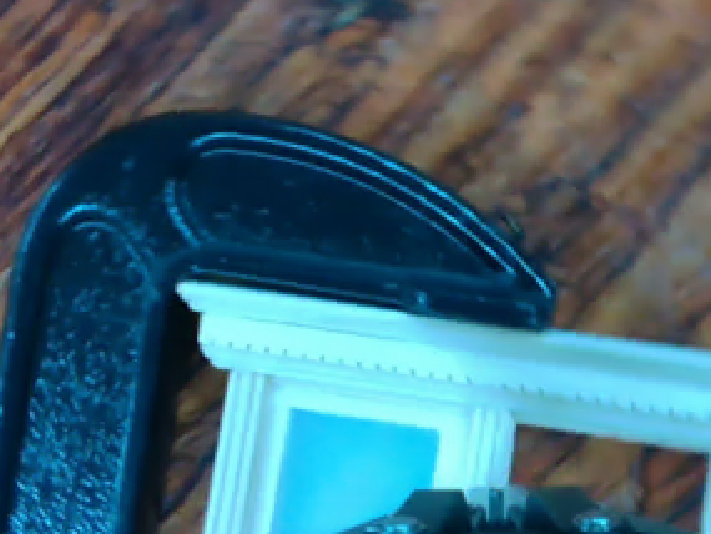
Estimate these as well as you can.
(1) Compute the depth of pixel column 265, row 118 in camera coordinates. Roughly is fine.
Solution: 29 centimetres
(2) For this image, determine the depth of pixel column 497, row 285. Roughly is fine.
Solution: 28 centimetres
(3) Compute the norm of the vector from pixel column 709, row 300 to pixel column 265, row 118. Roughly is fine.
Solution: 12 centimetres
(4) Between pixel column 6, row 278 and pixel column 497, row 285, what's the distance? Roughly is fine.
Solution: 14 centimetres
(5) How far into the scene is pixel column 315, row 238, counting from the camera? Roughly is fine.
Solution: 29 centimetres
